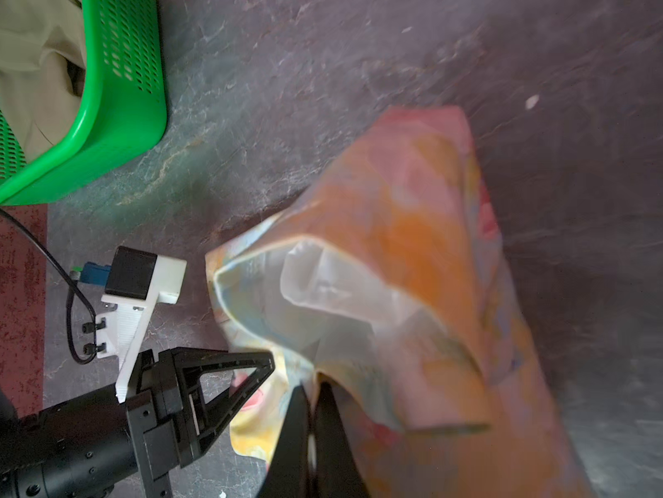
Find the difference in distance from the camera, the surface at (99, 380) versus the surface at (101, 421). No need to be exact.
20 centimetres.
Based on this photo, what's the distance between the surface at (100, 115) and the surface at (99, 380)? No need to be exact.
33 centimetres.
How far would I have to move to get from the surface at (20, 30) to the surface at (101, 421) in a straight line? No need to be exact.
49 centimetres.
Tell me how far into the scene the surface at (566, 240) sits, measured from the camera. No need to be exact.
17 centimetres.
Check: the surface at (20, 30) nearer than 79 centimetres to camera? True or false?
True.
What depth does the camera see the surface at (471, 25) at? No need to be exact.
19 centimetres.
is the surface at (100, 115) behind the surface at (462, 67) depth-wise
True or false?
True.
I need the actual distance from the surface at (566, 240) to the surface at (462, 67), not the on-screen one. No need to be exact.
12 centimetres.
